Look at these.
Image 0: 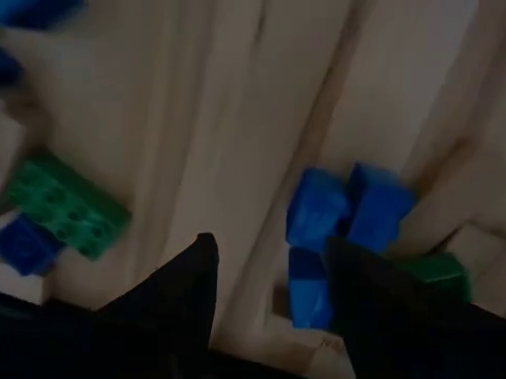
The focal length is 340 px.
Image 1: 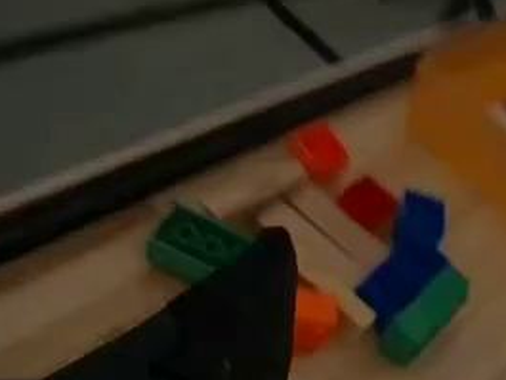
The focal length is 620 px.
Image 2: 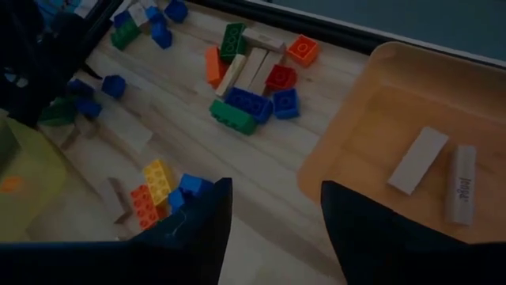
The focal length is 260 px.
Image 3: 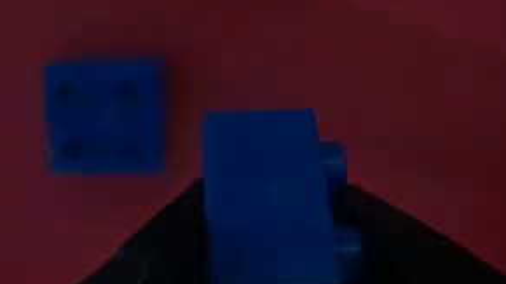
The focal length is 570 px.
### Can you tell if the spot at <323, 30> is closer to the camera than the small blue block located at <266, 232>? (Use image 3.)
no

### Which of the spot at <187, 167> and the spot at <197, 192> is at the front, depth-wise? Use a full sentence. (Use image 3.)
Depth-wise, of the spot at <187, 167> and the spot at <197, 192>, the nearer is the spot at <197, 192>.

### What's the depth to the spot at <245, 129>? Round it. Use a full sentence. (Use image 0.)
The spot at <245, 129> sits 7 inches from the camera.

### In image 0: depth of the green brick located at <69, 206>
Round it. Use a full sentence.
In camera coordinates, the green brick located at <69, 206> has a depth of 8 inches.

